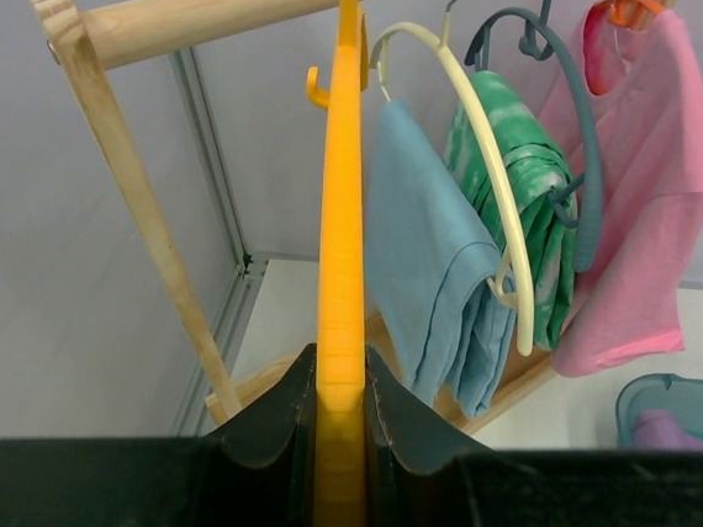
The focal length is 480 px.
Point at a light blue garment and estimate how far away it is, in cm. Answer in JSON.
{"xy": [433, 254], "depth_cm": 41.9}
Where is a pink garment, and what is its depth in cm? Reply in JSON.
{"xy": [651, 112], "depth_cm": 35.6}
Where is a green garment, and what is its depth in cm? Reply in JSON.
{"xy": [537, 168], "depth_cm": 40.8}
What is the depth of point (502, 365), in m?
0.458
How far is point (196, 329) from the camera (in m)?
0.378
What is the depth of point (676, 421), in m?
0.601
